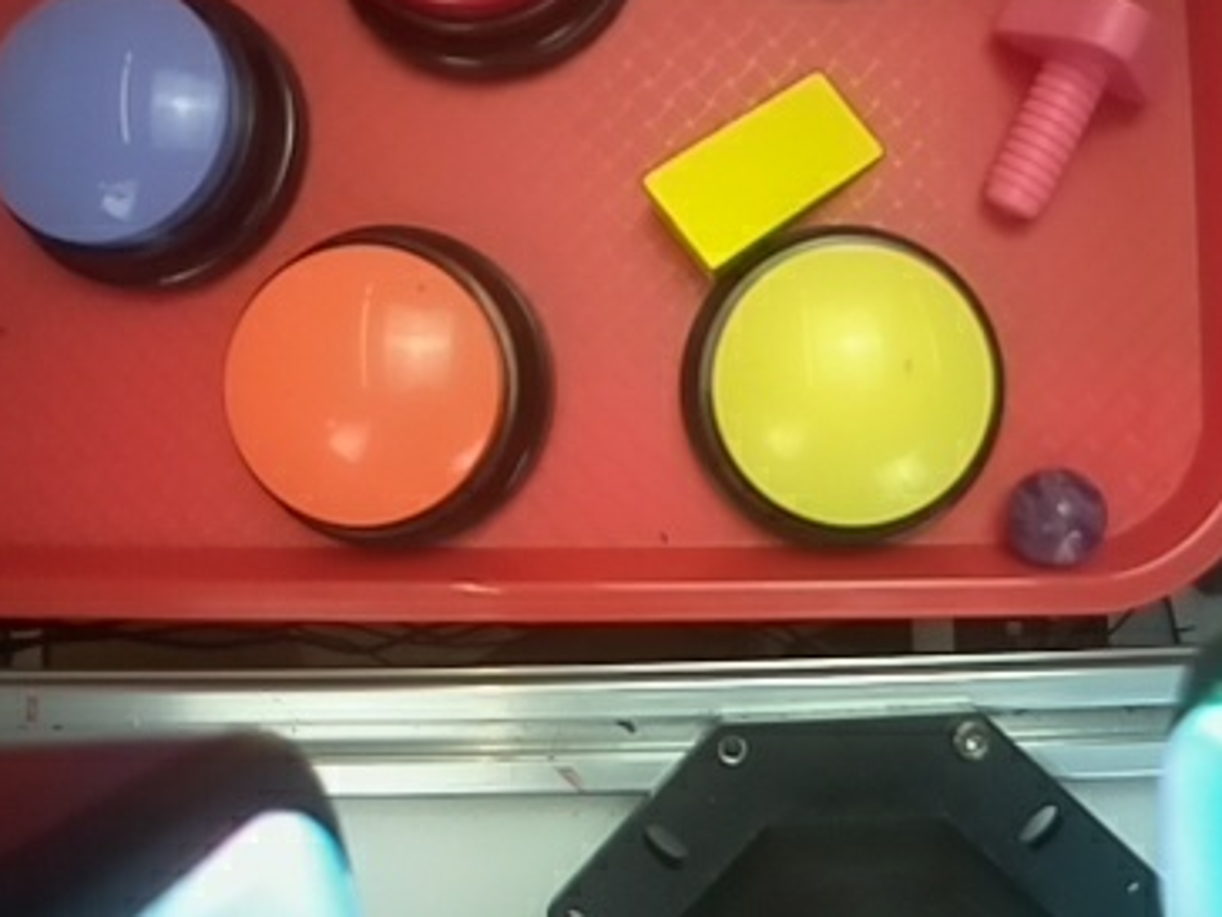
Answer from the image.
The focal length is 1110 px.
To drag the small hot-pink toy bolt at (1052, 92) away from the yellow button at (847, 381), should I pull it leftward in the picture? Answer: no
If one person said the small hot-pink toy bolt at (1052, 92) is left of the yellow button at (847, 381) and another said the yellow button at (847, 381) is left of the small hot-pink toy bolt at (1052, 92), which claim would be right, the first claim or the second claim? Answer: the second claim
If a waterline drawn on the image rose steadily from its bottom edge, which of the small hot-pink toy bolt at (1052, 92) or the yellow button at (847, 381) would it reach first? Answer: the yellow button
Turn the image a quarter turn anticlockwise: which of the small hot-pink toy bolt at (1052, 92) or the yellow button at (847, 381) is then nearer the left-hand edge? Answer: the small hot-pink toy bolt
